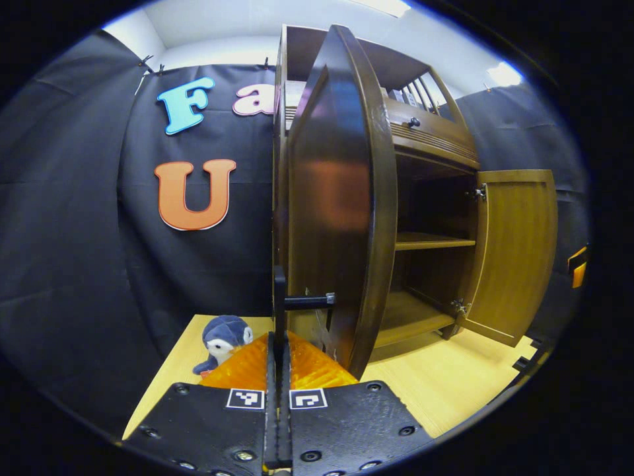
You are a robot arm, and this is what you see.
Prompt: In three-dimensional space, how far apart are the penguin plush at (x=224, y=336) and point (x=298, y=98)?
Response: It's about 495 mm.

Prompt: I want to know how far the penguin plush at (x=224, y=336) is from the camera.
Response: It's 296 mm away.

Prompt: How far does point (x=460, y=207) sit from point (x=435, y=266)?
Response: They're about 238 mm apart.

